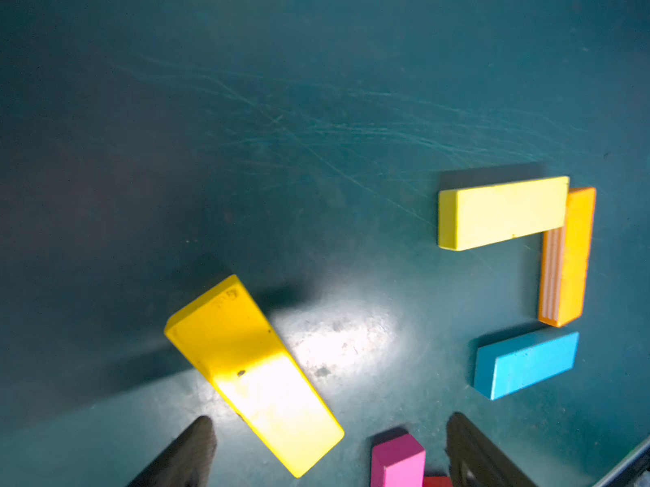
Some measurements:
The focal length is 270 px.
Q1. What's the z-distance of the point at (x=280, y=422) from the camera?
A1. 11.3 cm

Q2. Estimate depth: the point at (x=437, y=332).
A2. 16.0 cm

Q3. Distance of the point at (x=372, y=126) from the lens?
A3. 12.5 cm

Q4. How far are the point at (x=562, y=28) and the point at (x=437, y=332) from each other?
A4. 17.6 cm

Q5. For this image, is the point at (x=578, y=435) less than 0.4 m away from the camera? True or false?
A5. true

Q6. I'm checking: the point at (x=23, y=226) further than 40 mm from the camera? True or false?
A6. true

